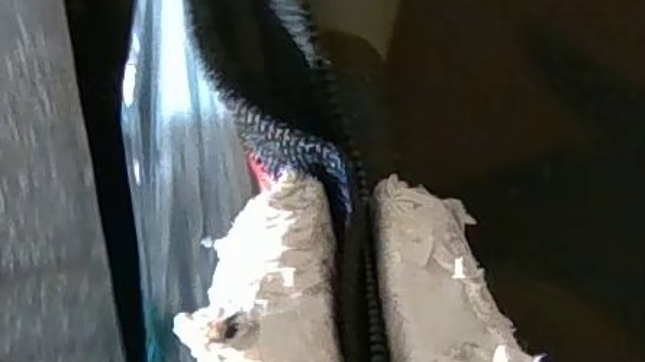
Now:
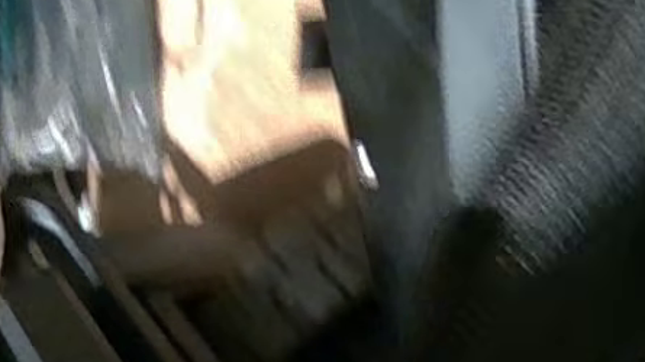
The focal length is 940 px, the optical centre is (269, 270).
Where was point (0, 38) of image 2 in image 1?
[151, 359]
